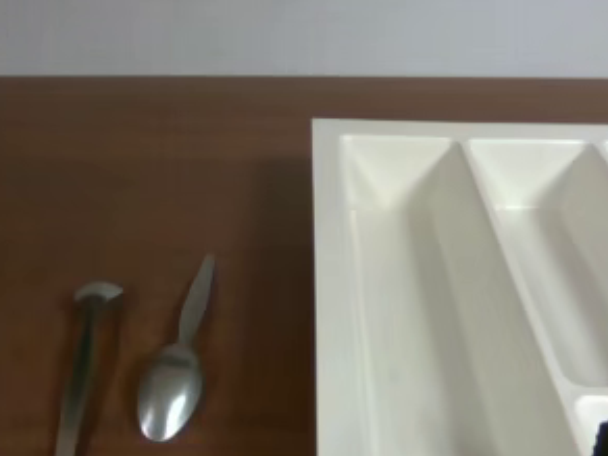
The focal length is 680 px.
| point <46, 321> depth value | 35.0 centimetres. |
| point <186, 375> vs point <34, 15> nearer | Point <186, 375>. |
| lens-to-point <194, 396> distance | 30.4 centimetres. |
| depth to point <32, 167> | 47.3 centimetres. |
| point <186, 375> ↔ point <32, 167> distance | 24.4 centimetres. |
